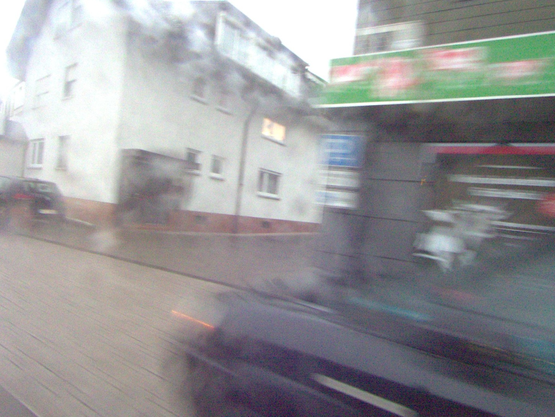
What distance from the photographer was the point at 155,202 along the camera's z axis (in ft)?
41.1

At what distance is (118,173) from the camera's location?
11133 millimetres

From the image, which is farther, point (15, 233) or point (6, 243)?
point (15, 233)

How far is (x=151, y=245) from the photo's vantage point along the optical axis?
9.17 metres

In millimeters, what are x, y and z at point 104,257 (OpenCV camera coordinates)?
(-3699, 1002, 7119)

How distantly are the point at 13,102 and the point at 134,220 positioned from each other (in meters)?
31.5

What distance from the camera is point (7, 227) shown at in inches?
372

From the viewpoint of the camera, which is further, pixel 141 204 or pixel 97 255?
pixel 141 204

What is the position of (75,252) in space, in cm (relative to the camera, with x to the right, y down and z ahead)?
(-443, 92, 724)

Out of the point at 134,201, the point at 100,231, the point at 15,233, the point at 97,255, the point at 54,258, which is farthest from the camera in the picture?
the point at 134,201

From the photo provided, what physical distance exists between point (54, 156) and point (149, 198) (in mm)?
5432

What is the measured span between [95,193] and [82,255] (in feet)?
18.0

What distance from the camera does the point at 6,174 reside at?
15.7 meters

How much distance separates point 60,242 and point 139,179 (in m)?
4.18

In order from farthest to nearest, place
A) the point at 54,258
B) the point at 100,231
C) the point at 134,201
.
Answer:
the point at 134,201 > the point at 100,231 > the point at 54,258

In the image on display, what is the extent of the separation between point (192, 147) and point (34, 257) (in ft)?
25.8

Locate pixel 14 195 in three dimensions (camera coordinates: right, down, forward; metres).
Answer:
(-7.74, -0.36, 9.67)

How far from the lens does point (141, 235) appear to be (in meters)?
10.6

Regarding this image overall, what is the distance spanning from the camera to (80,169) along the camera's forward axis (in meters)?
12.6

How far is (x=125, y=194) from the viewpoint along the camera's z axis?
11.2 meters

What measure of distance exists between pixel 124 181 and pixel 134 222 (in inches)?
61.1

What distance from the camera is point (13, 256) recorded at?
633 cm

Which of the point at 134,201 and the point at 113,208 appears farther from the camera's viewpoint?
the point at 134,201
